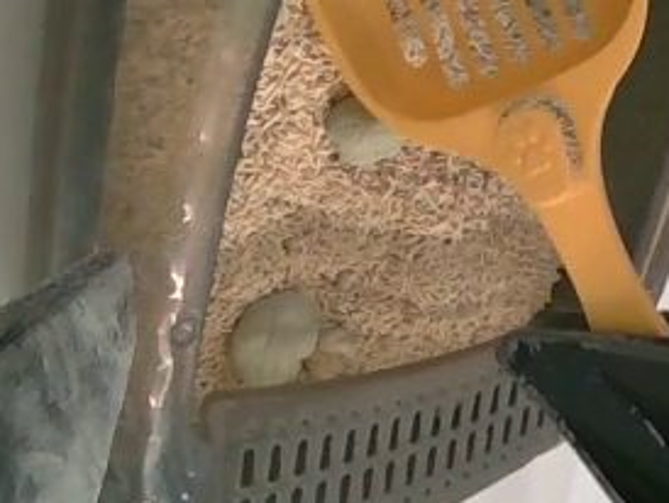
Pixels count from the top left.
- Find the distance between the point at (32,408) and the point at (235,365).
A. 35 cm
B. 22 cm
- B.
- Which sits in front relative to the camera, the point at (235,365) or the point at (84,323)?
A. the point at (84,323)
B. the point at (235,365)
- A.
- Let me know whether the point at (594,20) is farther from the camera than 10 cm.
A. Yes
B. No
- A.
